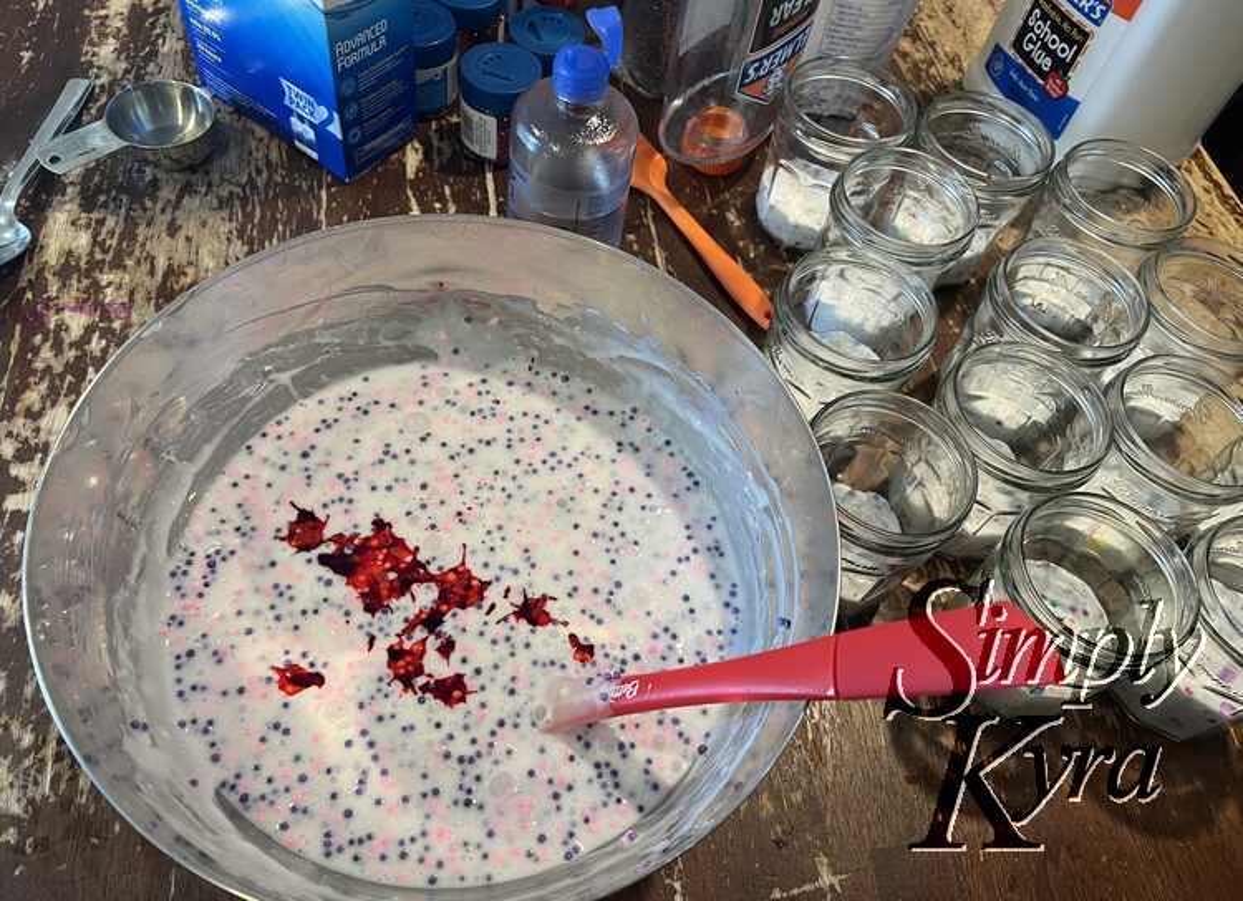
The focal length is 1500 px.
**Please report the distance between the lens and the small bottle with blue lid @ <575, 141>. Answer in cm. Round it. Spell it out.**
Seventy-five centimetres

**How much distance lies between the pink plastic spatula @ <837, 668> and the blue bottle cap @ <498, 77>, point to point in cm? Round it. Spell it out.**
Thirty-eight centimetres

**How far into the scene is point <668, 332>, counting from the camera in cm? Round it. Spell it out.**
Seventy-two centimetres

